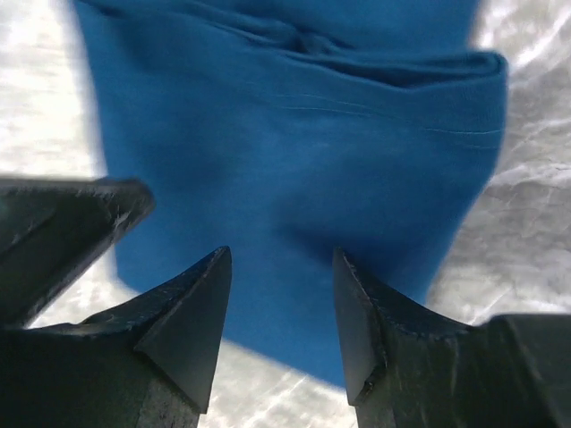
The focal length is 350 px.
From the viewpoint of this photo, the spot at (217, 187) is 19.9 centimeters away.
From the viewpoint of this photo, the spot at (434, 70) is 12.6 centimeters away.
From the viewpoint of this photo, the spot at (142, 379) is 6.5 centimeters away.
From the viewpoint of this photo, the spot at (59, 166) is 27.8 centimeters away.
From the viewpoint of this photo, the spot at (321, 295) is 19.5 centimeters away.
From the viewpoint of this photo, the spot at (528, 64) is 11.7 centimeters away.
